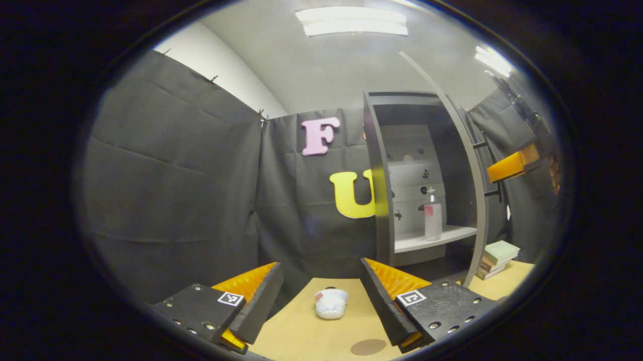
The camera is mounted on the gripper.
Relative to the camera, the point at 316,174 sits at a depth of 1084 mm.
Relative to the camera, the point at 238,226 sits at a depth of 887 mm.
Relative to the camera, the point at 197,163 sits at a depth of 655 mm.
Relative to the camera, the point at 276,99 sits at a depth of 2371 mm.
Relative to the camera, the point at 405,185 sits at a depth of 738 mm.
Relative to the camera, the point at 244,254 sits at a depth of 860 mm.
